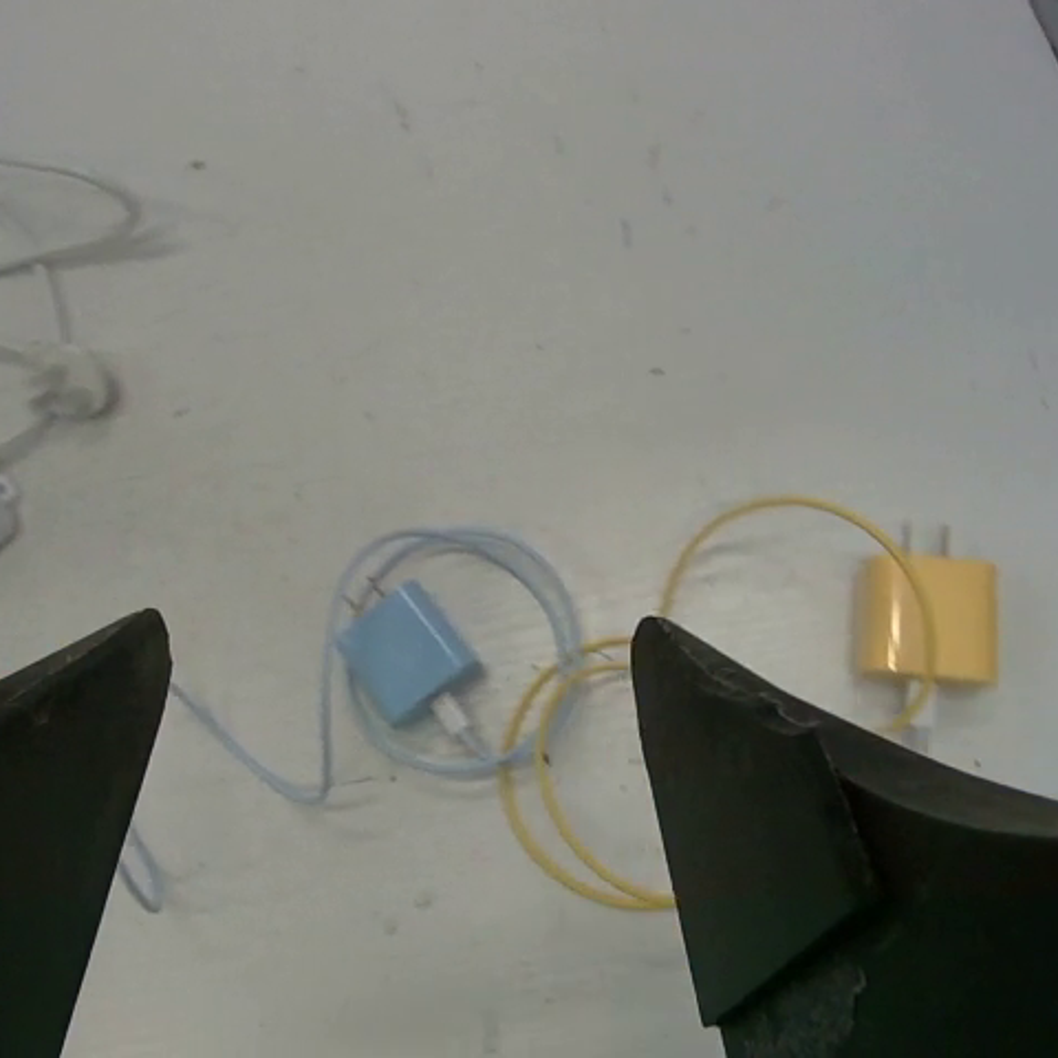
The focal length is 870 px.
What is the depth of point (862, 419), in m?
0.34
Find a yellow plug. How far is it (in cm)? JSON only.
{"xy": [924, 620], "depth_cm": 29.6}
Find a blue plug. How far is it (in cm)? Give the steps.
Position in the image: (408, 653)
Opposite edges: (359, 691), (450, 621)
Apparent size = √((450 - 359)² + (691 - 621)²) = 115 px
Physical size ≈ 4.5 cm
Distance from the camera = focal length · physical size / apparent size = 870 · 4.5 / 115 = 34.0 cm
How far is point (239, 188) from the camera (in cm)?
44.2
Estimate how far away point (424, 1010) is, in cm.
32.6
